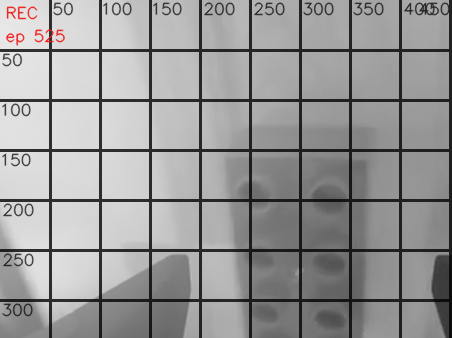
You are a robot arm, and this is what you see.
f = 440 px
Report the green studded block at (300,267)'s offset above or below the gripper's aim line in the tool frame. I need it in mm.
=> Up by 5 mm
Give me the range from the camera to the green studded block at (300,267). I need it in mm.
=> 101 mm
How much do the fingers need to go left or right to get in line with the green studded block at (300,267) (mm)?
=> Left by 5 mm
